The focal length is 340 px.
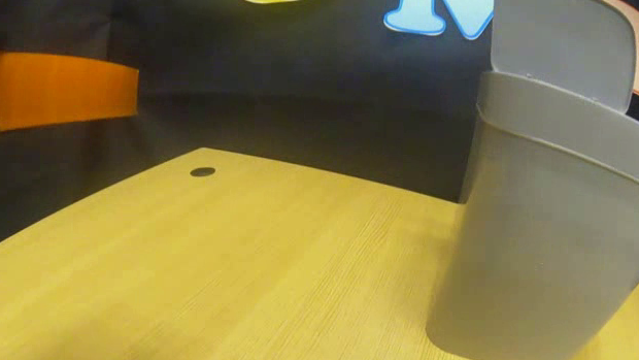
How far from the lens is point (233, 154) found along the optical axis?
765mm

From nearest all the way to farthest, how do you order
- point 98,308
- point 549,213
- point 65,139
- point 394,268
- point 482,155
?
point 549,213 < point 482,155 < point 98,308 < point 394,268 < point 65,139

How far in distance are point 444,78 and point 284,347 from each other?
566 millimetres

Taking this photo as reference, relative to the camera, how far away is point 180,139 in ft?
2.57

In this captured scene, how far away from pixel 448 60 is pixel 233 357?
0.62m

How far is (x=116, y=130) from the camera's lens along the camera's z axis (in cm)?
74.3

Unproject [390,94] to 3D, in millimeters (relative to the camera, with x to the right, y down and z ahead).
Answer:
(133, -194, 617)

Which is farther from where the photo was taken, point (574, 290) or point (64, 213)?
point (64, 213)

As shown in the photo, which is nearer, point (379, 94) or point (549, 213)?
point (549, 213)

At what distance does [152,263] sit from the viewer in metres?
0.38

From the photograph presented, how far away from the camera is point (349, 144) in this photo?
26.86 inches

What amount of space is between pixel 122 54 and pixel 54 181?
440 millimetres

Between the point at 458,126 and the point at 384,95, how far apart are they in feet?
0.51

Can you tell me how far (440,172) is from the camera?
2.067 feet

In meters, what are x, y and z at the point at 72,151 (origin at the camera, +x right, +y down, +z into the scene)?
(-0.673, -0.140, 0.724)

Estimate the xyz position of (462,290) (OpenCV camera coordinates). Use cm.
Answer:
(12.2, 10.1, 24.5)

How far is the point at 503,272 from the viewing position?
214 mm

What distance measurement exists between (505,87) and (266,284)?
32.2 cm

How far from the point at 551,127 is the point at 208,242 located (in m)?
0.41

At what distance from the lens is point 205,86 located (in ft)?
2.46

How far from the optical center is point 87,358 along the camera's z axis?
0.731ft

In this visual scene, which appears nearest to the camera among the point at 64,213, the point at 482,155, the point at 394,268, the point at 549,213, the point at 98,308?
the point at 549,213

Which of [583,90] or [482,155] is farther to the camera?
[583,90]
